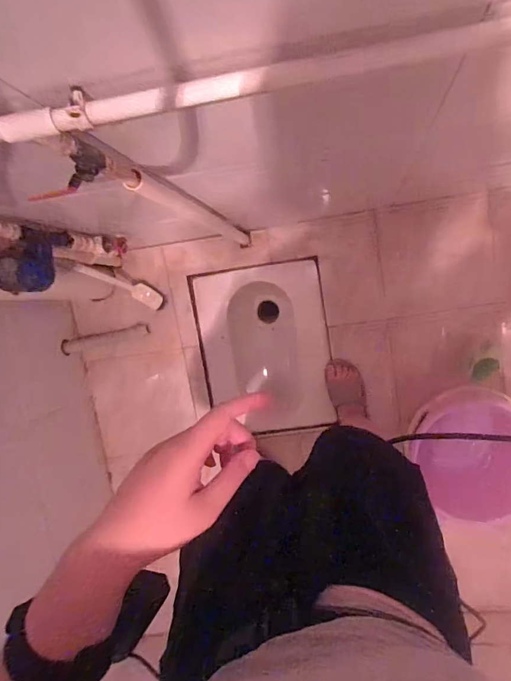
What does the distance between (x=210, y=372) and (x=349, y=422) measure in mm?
501

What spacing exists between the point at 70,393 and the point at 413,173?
127.3 cm

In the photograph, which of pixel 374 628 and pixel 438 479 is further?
pixel 438 479

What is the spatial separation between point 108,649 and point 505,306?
1.328 m

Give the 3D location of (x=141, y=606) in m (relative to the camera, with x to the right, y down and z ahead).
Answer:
(-0.087, 0.209, 0.340)

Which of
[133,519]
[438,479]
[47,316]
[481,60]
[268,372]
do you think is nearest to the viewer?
[133,519]

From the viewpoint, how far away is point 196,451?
1.037 feet

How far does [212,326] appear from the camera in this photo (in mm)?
1458

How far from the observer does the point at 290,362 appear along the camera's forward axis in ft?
5.075

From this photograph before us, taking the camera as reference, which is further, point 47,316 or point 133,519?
point 47,316

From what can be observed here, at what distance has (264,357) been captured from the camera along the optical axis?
5.033ft

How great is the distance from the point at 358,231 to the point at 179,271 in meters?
0.587

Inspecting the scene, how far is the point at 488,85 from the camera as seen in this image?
3.325 ft

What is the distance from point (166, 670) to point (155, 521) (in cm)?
27.0

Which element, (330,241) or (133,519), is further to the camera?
(330,241)

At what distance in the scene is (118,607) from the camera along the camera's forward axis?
12.62 inches

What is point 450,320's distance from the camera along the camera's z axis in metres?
1.275

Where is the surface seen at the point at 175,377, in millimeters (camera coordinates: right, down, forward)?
(-266, 131, 1522)

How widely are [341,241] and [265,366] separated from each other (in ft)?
1.694

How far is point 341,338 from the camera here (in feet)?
4.463

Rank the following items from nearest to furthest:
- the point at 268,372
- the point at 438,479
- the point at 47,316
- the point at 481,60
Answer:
the point at 481,60 < the point at 438,479 < the point at 47,316 < the point at 268,372

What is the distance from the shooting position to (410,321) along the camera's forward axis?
1306 mm

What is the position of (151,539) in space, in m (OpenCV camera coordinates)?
(-0.072, 0.141, 0.307)
